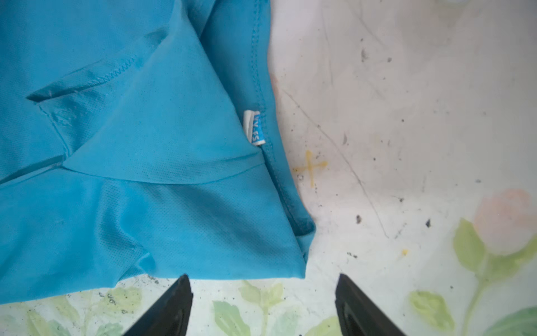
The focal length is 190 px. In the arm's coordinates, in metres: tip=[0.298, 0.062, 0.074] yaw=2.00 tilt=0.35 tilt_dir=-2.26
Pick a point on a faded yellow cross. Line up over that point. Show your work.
Faded yellow cross: at (321, 165)
Going straight down, the gripper lands at: (271, 237)
Error right in the picture ≈ 0.037 m
Error up in the picture ≈ 0.050 m
Picture right, in the arm's axes = (cos(yaw), sin(yaw)) = (cos(2.00), sin(2.00)) = (-0.416, 0.909)
Picture up, in the arm's axes = (-sin(yaw), cos(yaw)) = (-0.909, -0.416)
Move = error right × picture right + error up × picture up = 0.037 × (-0.416, 0.909) + 0.050 × (-0.909, -0.416) = (-0.061, 0.013) m
New position = tip + move = (0.298, 0.062) + (-0.061, 0.013) = (0.237, 0.075) m
Distance to move = √((-0.061)² + 0.013²) = 0.062 m
Lined up before the move (within 0.02 m)? 0.062 ≥ 0.02, so no
